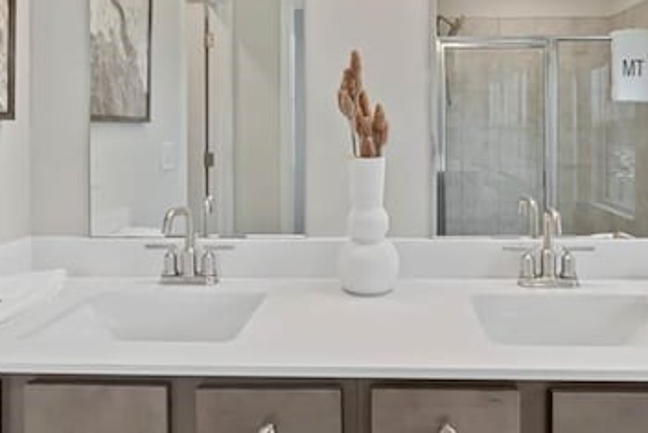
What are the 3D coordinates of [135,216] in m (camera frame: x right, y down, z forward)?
(-0.51, 0.00, 1.87)

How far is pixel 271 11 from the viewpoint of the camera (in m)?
1.79

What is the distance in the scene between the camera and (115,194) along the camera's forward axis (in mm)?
1874

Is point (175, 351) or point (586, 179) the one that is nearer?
point (175, 351)

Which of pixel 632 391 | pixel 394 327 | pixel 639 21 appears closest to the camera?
pixel 632 391

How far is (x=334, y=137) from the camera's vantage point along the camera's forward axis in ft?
5.93

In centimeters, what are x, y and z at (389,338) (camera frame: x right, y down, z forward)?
(12, 22, 128)

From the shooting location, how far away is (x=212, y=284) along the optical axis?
1.75 metres

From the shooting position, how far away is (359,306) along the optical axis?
152cm

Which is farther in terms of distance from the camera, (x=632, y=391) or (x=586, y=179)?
(x=586, y=179)

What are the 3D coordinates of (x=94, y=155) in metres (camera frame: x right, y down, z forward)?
(-0.62, -0.17, 1.86)

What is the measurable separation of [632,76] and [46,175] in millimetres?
1588

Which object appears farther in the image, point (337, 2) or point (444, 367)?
point (337, 2)

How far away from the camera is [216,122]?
1.85 metres

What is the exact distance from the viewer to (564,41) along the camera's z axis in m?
1.70

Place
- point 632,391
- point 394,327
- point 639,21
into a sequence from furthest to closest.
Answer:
point 639,21 → point 394,327 → point 632,391

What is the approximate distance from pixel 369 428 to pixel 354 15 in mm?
1071

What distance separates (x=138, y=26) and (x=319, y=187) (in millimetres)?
665

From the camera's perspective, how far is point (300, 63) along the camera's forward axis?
1.79 m

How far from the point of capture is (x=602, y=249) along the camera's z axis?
1.73 meters

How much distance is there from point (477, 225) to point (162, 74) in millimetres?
953

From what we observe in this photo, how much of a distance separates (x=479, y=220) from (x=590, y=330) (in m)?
0.39

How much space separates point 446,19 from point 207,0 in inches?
25.7
